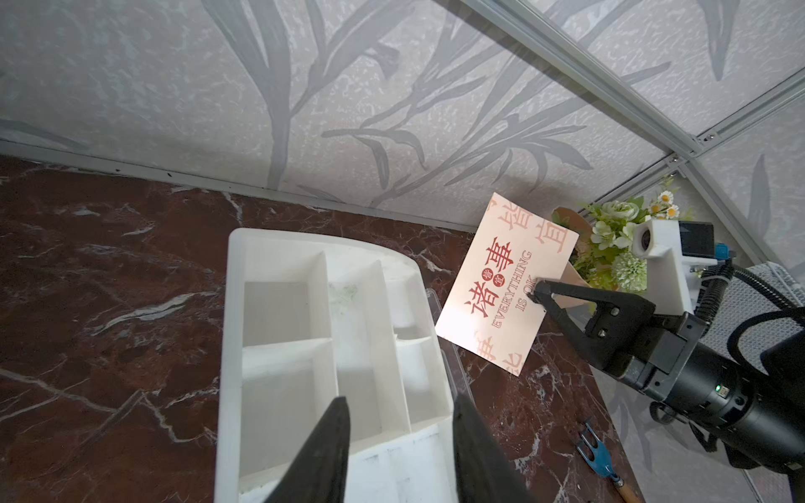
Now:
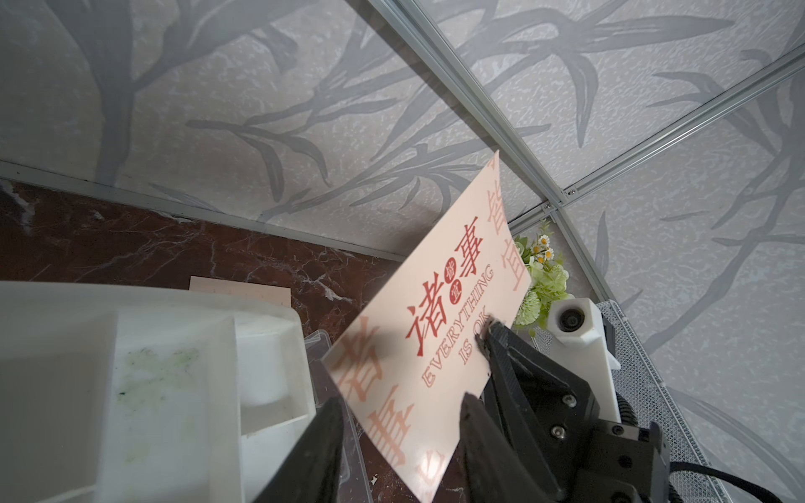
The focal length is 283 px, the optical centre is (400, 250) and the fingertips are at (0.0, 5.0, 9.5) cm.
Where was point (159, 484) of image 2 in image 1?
[348, 364]
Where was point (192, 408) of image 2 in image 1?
[358, 324]
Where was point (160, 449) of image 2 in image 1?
[345, 344]
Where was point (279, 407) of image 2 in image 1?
[410, 330]
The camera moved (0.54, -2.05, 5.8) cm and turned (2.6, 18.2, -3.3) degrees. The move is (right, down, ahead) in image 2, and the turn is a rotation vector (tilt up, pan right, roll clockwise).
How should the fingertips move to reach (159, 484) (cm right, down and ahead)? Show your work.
Match in image 1: (348, 364)
Lens distortion: small
With the camera's turn undone = (348, 364) rotated by (-2.6, -18.2, 3.3) degrees = (235, 388)
Disparity in y = 388 − 484 = -96 px
Pixels from centre = 388 − 250 = 138 px
Depth = (focal length × move down − pixels from centre × move ahead) / disparity = (283 × (-2.05) − 138 × 5.8) / (-96) = (-580.15 − 800.4) / (-96) = -1380.55 / (-96) = 14.4 cm
Right of the camera ≈ -12.3 cm
Down from the camera ≈ 11.2 cm
From the fingertips = (right, down, depth) − fingertips = (-12.3, 11.2, 14.4) − (0.0, 5.0, 9.5) = (-12.3, 6.2, 4.9) cm
Between the fingers? no
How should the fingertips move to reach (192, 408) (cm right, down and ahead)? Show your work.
Match in image 1: (358, 324)
Lens distortion: small
With the camera's turn undone = (358, 324) rotated by (-2.6, -18.2, 3.3) degrees = (251, 341)
Disparity in y = 341 − 408 = -67 px
Pixels from centre = 341 − 250 = 91 px
Depth = (focal length × move down − pixels from centre × move ahead) / disparity = (283 × (-2.05) − 91 × 5.8) / (-67) = (-580.15 − 527.8) / (-67) = -1107.95 / (-67) = 16.5 cm
Right of the camera ≈ -12.2 cm
Down from the camera ≈ 8.7 cm
From the fingertips = (right, down, depth) − fingertips = (-12.2, 8.7, 16.5) − (0.0, 5.0, 9.5) = (-12.2, 3.7, 7.0) cm
Between the fingers? no
